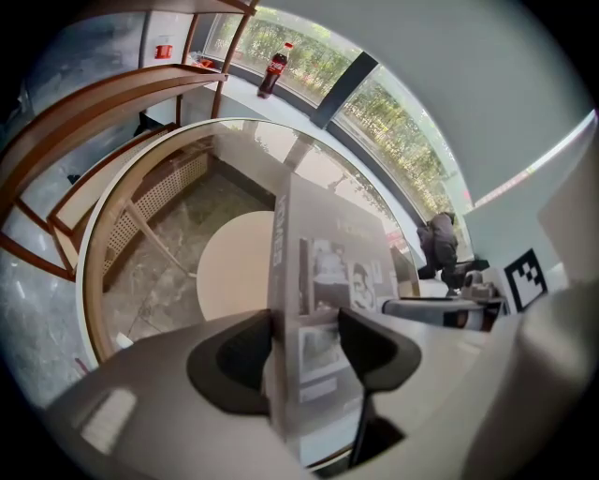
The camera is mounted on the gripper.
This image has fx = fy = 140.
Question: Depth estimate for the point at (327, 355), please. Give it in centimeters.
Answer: roughly 8.7 cm

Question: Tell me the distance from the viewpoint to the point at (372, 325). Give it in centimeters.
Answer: roughly 6.1 cm

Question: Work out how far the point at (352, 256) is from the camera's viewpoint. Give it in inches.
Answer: roughly 4.4 in

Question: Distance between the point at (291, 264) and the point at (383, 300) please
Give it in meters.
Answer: roughly 0.105 m

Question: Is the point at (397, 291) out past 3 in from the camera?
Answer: yes

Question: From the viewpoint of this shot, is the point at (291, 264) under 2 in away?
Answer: no

